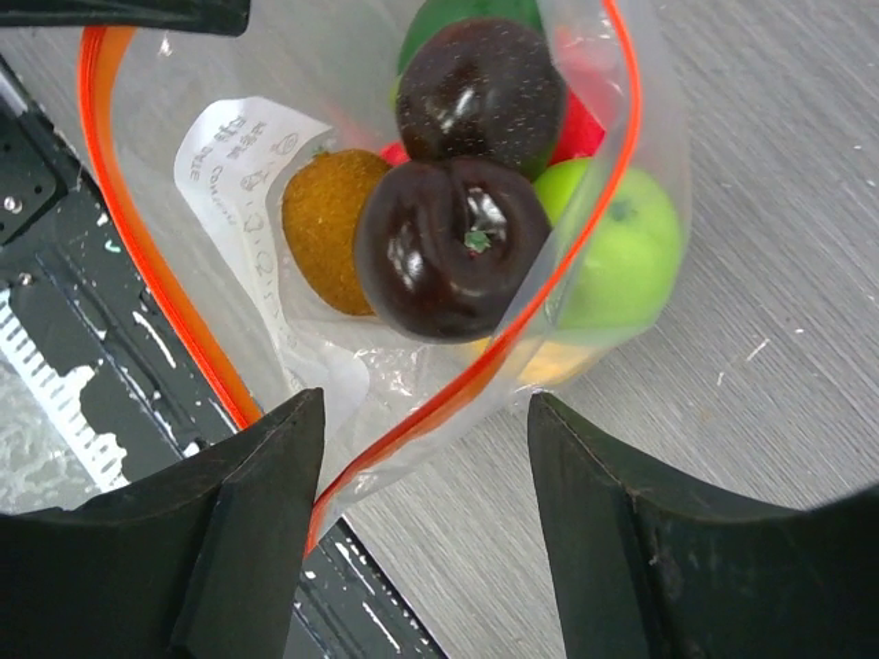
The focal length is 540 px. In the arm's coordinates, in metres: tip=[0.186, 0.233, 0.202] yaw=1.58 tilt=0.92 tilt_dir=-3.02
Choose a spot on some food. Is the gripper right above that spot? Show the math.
Food: pixel (453, 232)
Going straight down, the gripper lands at: (474, 375)
Error right in the image ≈ 0.007 m, after correcting for the viewing angle (in raw pixels, the point is left of the landing spot)
Error up in the image ≈ 0.048 m
Image right, in the arm's axes = (cos(yaw), sin(yaw)) = (cos(1.58), sin(1.58)) = (-0.009, 1.000)
Image up, in the arm's axes = (-sin(yaw), cos(yaw)) = (-1.000, -0.009)
Move = error right × image right + error up × image up = 0.007 × (-0.009, 1.000) + 0.048 × (-1.000, -0.009) = (-0.048, 0.007) m
New position = tip + move = (0.186, 0.233) + (-0.048, 0.007) = (0.138, 0.240) m
Distance to move = √((-0.048)² + 0.007²) = 0.049 m
Lined up (within 0.02 m)? 0.049 ≥ 0.02, so no
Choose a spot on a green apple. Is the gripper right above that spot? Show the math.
Green apple: pixel (626, 275)
Going straight down, the gripper lands at: (474, 375)
Error right in the image ≈ 0.068 m
Error up in the image ≈ 0.043 m
Image right, in the arm's axes = (cos(yaw), sin(yaw)) = (cos(1.58), sin(1.58)) = (-0.009, 1.000)
Image up, in the arm's axes = (-sin(yaw), cos(yaw)) = (-1.000, -0.009)
Move = error right × image right + error up × image up = 0.068 × (-0.009, 1.000) + 0.043 × (-1.000, -0.009) = (-0.044, 0.068) m
New position = tip + move = (0.186, 0.233) + (-0.044, 0.068) = (0.142, 0.301) m
Distance to move = √((-0.044)² + 0.068²) = 0.081 m
Lined up (within 0.02 m)? 0.081 ≥ 0.02, so no
